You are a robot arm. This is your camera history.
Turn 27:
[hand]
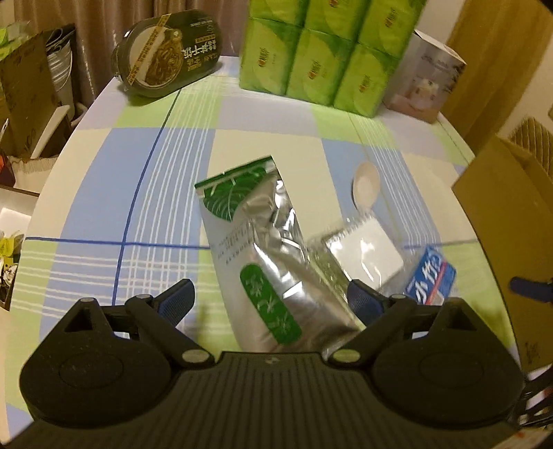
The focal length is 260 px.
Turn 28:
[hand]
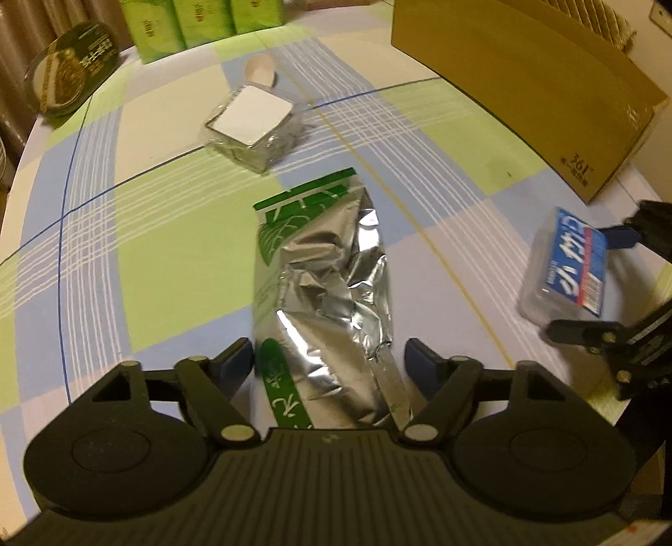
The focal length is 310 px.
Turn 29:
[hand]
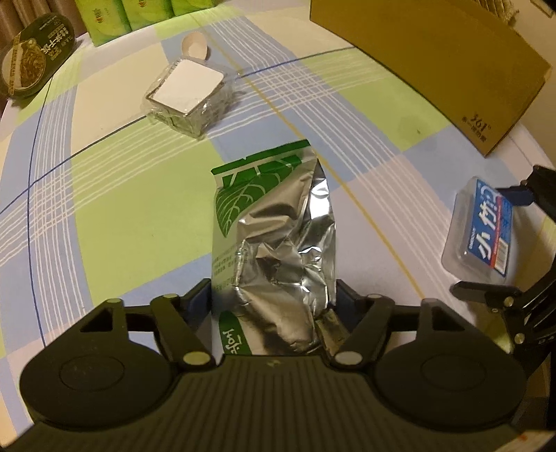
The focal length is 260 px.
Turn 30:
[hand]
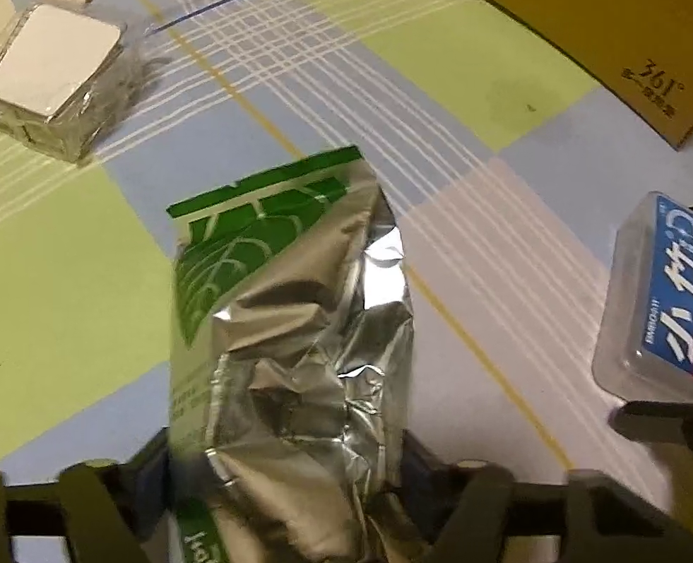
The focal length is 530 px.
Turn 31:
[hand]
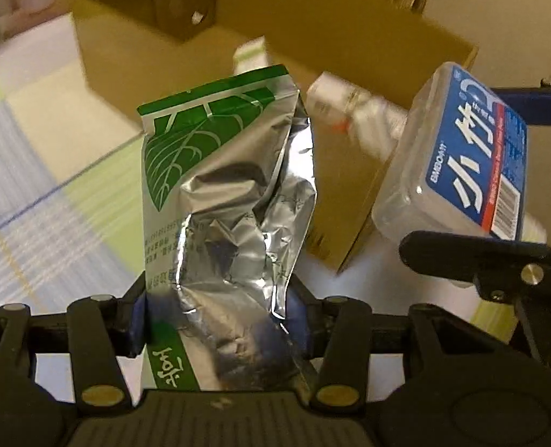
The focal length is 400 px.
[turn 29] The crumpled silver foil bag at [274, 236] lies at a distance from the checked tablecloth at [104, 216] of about 15.8 centimeters.
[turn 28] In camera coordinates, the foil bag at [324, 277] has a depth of 12.8 centimeters.
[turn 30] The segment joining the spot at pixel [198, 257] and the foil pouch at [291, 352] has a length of 3.9 centimeters.
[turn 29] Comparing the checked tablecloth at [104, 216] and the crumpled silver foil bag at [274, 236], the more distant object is the checked tablecloth.
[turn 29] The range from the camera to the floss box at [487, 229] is 15.0 centimeters.
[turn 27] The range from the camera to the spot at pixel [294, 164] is 30.6 centimeters.
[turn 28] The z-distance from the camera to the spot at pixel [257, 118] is 23.7 centimeters.
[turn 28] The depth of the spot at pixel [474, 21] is 22.5 centimeters.
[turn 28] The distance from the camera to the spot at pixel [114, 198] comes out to 23.8 centimeters.
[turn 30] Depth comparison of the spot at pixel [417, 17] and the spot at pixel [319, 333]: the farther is the spot at pixel [417, 17].
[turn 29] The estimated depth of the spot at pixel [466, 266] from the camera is 15.3 centimeters.
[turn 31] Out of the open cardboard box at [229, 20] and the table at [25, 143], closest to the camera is the table.
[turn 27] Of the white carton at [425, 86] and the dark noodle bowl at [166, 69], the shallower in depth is the dark noodle bowl.
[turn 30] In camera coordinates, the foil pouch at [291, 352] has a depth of 12.9 centimeters.
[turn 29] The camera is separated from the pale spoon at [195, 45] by 26.7 centimeters.
